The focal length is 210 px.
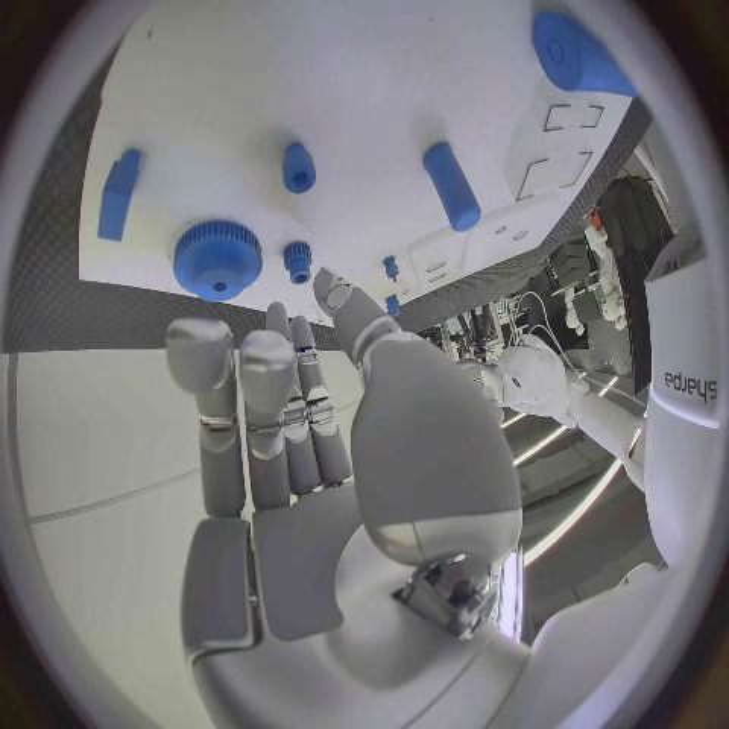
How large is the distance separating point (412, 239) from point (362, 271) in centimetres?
6.1

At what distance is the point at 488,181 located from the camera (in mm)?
115

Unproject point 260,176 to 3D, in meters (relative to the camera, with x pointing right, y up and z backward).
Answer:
(-0.048, 0.075, -0.079)

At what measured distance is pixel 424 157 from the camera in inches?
3.36

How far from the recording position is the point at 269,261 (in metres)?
0.150

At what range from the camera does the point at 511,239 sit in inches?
7.97

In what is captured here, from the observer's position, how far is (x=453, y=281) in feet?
1.100

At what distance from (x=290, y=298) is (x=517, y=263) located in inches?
16.34

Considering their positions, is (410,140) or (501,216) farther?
(501,216)

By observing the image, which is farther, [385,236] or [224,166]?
[385,236]

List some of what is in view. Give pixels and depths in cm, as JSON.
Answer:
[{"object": "round blue toothed gear", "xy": [217, 258], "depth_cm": 10.1}]

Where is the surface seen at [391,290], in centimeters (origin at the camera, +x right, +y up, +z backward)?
(4.9, 8.8, -29.2)

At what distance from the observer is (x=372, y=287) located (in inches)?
10.36

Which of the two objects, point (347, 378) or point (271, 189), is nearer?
point (271, 189)

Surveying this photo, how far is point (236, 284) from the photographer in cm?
12.2

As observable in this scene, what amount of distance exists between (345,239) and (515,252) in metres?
0.278

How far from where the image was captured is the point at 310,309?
0.261 meters

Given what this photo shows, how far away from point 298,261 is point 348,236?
4.3 cm
